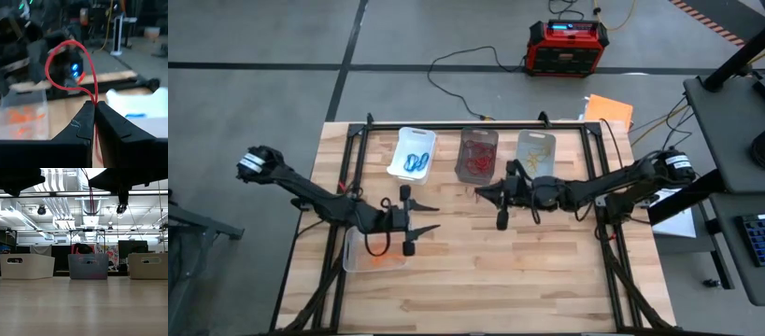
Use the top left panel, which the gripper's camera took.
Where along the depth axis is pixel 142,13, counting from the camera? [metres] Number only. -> 4.6
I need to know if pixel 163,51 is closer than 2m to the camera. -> no
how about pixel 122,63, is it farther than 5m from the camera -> no
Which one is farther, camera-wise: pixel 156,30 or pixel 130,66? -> pixel 156,30
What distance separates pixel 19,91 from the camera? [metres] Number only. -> 0.5
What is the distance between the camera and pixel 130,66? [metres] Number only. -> 3.2
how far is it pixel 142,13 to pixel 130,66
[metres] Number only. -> 2.4
